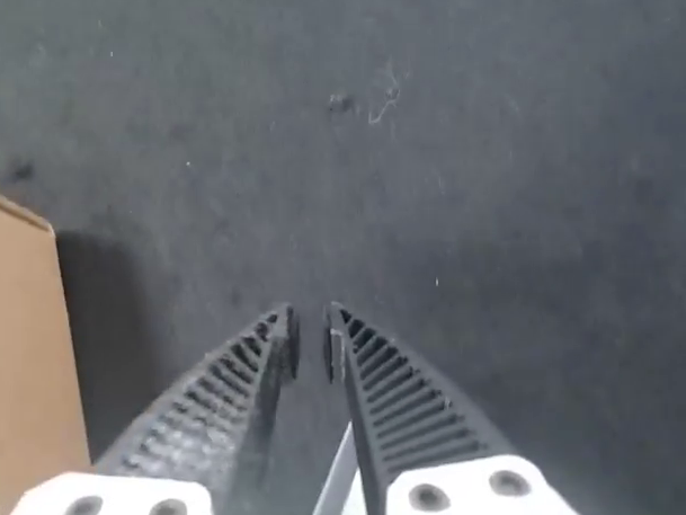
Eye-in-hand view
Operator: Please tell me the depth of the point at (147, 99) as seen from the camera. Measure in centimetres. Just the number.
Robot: 21.7
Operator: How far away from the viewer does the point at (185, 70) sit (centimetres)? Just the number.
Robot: 21.8
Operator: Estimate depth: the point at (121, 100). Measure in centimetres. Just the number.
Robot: 21.9
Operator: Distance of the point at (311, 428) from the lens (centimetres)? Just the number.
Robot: 17.5
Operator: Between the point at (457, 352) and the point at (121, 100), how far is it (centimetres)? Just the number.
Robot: 17.3
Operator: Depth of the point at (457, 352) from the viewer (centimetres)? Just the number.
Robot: 17.5
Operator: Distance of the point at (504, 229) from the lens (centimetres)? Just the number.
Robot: 18.3
